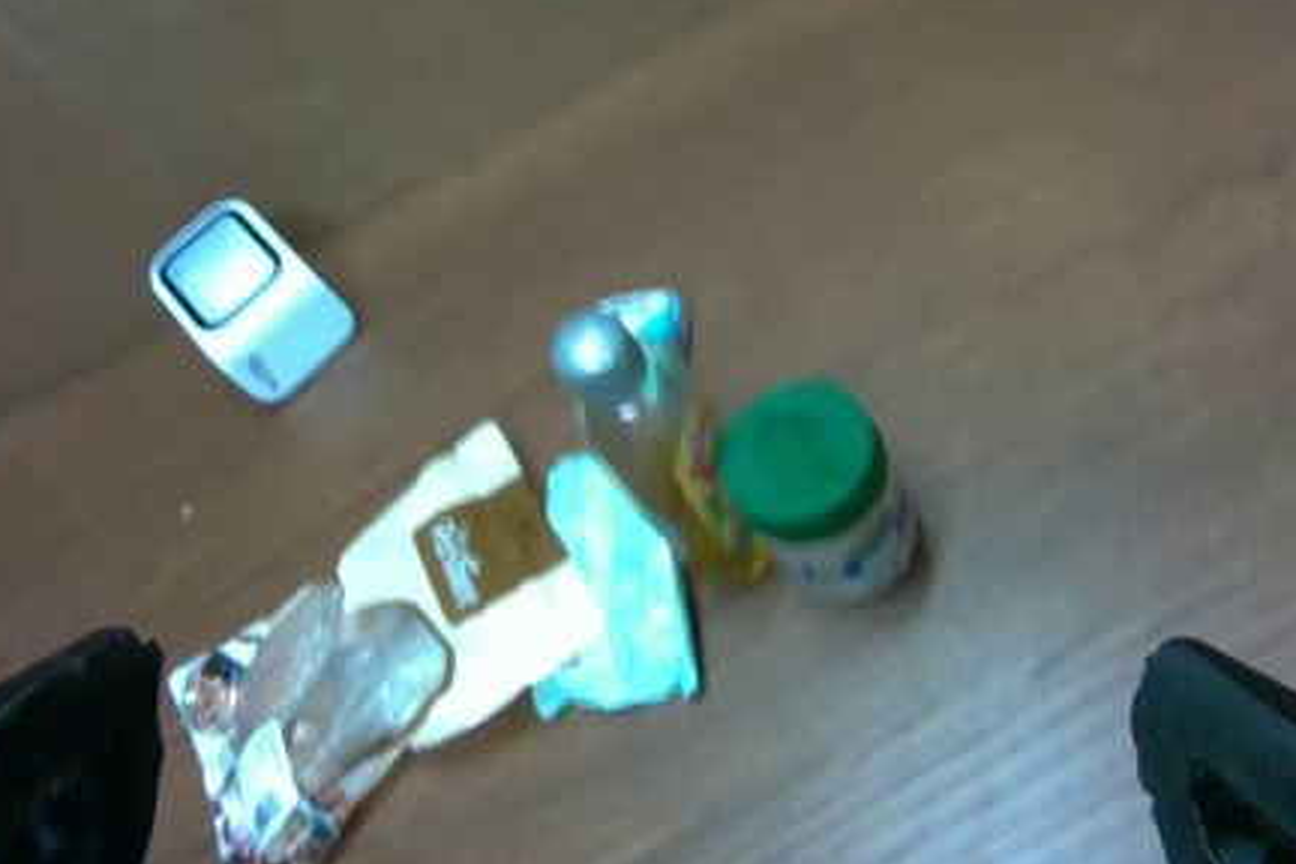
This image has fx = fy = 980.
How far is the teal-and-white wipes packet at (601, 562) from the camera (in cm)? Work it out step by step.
True span ≈ 12.6 cm
Endpoints: (588, 453), (619, 709)
Apparent span = √((619 − 588)² + (709 − 453)²) = 258 px
Depth = focal length × true span ÷ apparent span = 980 × 12.6 ÷ 258 = 47.9 cm
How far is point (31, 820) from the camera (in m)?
0.077
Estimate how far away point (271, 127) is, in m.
0.730
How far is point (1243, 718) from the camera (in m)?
0.078
